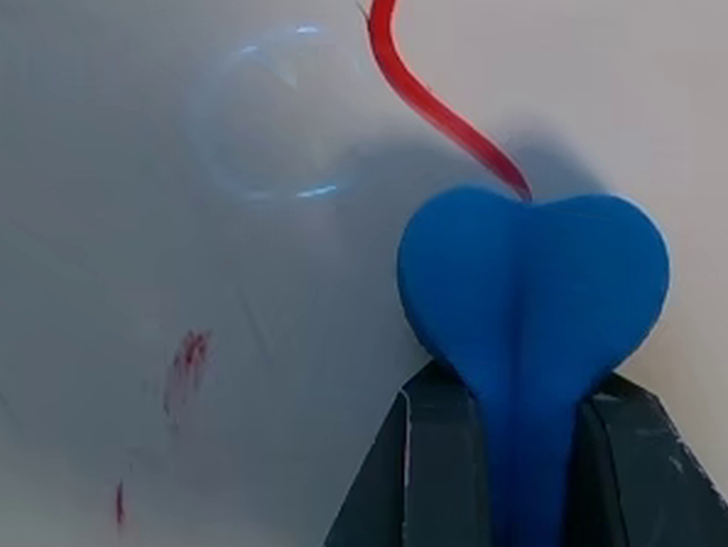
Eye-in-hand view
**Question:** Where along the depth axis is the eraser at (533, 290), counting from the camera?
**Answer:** 10.9 centimeters

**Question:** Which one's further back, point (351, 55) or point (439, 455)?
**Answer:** point (351, 55)

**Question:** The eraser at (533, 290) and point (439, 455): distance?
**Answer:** 2.4 centimeters

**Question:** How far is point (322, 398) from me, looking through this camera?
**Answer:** 14.0 centimeters

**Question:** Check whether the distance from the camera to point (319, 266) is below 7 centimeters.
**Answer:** no

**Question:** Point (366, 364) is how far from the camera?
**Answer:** 13.9 centimeters

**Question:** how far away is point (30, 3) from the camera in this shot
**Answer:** 13.4 centimeters

